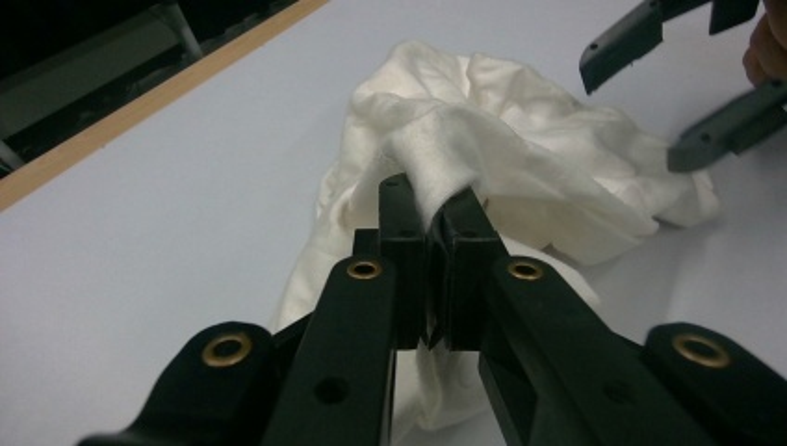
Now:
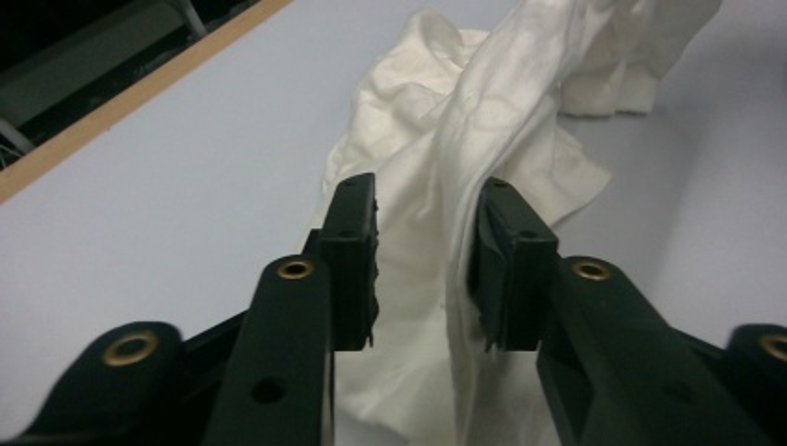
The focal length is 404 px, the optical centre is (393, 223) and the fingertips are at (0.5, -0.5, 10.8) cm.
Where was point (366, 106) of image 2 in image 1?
[353, 128]
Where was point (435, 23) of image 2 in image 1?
[421, 51]
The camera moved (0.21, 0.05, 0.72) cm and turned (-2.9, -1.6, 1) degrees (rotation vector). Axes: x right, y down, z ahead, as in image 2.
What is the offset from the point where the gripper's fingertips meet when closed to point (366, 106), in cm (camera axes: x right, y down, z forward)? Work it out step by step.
Match in image 1: (353, 128)
Lens distortion: small
Corrected for the turn = (353, 128) rotated by (2.9, 1.6, -1) degrees = (362, 107)
Shift in x = 362 - 366 = -4 px, too small to triangulate
Depth by eye ≈ 21.5 cm
Right of the camera = (x - centre x) * depth / focal length = (366 - 393) * 21.5 / 404 = -1.4 cm
Down from the camera = (y - centre y) * depth / focal length = (106 - 223) * 21.5 / 404 = -6.2 cm
From the fingertips = (right, down, depth) - fingertips = (-1.4, -6.2, 21.5) - (0.5, -0.5, 10.8) = (-1.9, -5.7, 10.7) cm
Between the fingers? no
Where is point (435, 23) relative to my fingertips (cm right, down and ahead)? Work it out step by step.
Match in image 1: (421, 51)
Lens distortion: small
Corrected for the turn = (421, 51) rotated by (2.9, 1.6, -1) degrees = (430, 25)
Shift in x = 430 - 435 = -5 px, too small to triangulate
Depth by eye ≈ 24.7 cm
Right of the camera = (x - centre x) * depth / focal length = (435 - 393) * 24.7 / 404 = 2.6 cm
Down from the camera = (y - centre y) * depth / focal length = (23 - 223) * 24.7 / 404 = -12.2 cm
From the fingertips = (right, down, depth) - fingertips = (2.6, -12.2, 24.7) - (0.5, -0.5, 10.8) = (2.1, -11.7, 13.9) cm
Between the fingers? no
